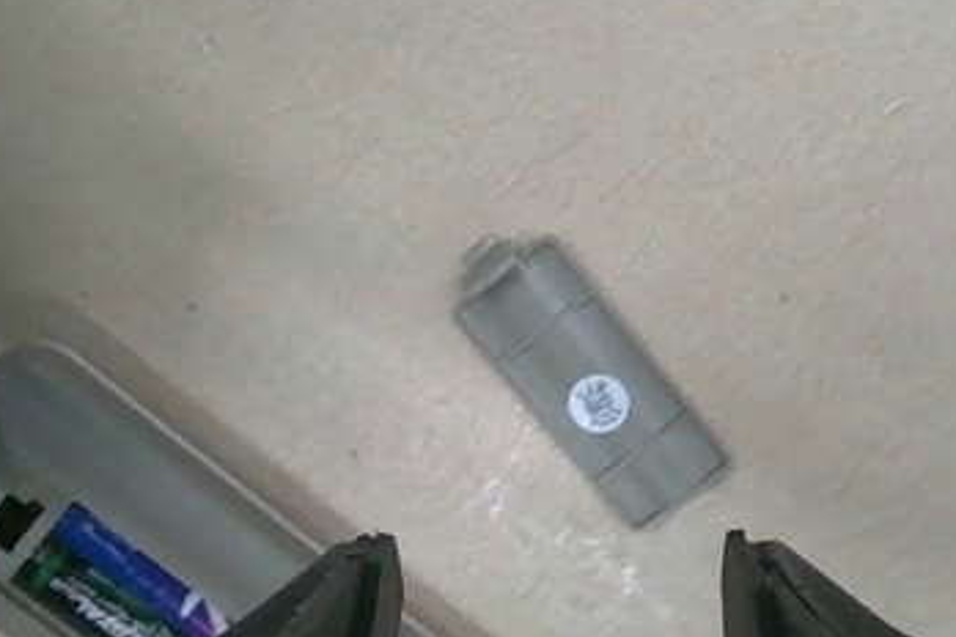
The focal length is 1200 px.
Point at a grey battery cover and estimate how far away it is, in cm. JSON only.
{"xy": [534, 314], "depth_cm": 21.7}
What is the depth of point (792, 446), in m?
0.22
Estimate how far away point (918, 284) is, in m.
0.22
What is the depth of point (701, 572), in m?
0.23
